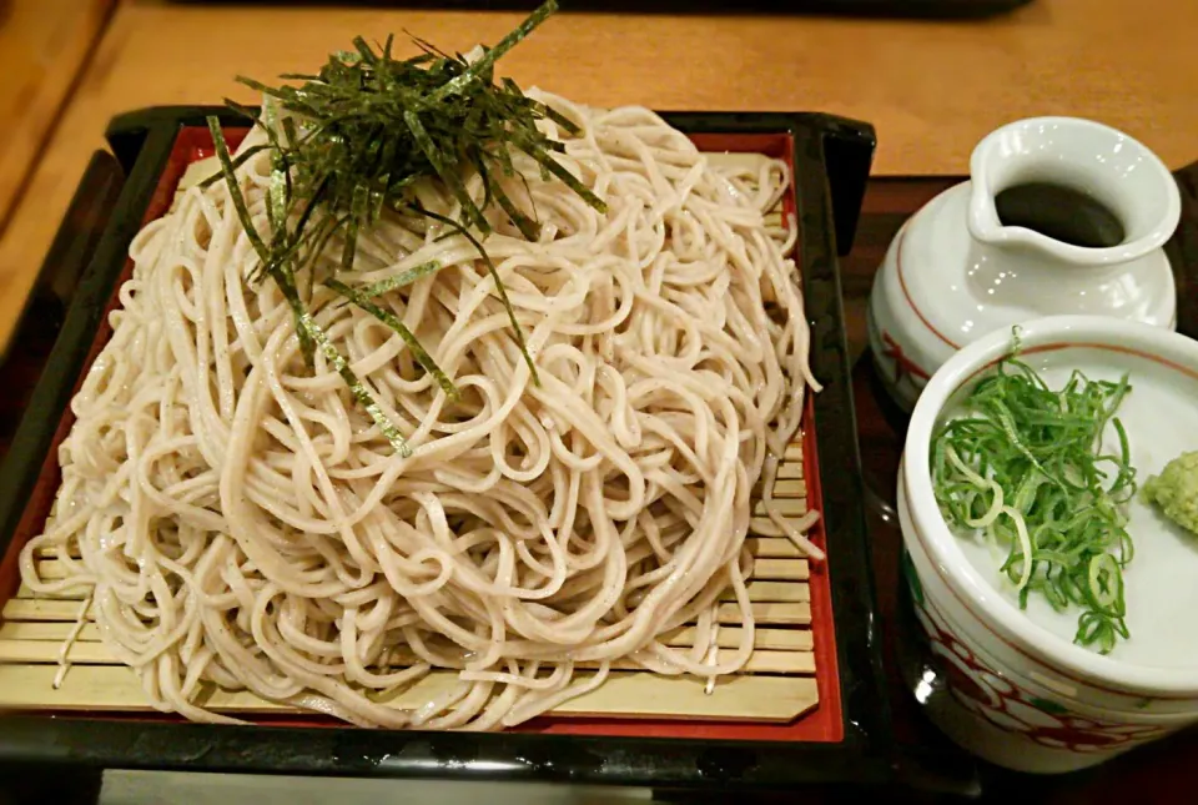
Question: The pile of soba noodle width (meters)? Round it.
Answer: 0.19 m

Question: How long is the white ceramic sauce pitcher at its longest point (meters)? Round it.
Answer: 0.08 m

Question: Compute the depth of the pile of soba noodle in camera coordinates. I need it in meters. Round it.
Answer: 0.30 m

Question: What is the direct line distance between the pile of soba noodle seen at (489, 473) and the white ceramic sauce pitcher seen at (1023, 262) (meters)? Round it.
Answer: 0.14 m

